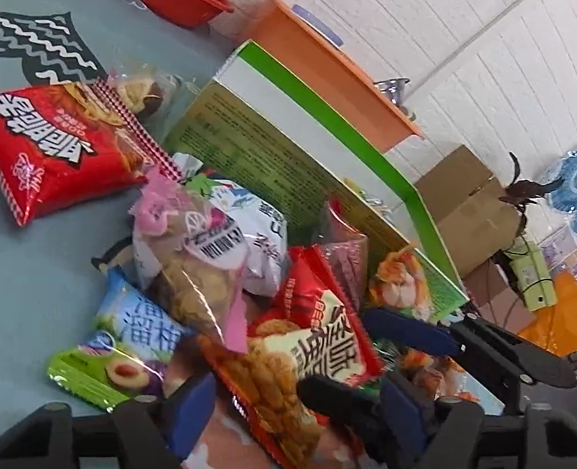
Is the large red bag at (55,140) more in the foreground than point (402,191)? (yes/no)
yes

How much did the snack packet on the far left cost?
Can't tell from the photo.

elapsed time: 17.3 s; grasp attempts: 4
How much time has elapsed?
The elapsed time is 17.3 s.

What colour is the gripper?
The gripper is black.

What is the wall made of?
The wall looks like it is made of painted brick.

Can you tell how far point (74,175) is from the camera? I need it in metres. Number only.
0.171

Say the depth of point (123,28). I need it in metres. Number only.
0.389

